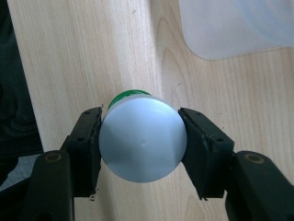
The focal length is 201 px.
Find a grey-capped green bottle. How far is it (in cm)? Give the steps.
Pixel: (140, 143)
Endpoints: (103, 122), (182, 157)
Apparent span = √((182 - 103)² + (157 - 122)²) = 86 px
Actual span ≈ 3.9 cm
Depth = focal length · actual span / apparent span = 201 · 3.9 / 86 = 9.1 cm
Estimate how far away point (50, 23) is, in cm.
18.0
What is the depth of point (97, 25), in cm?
18.1
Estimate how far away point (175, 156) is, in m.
0.089
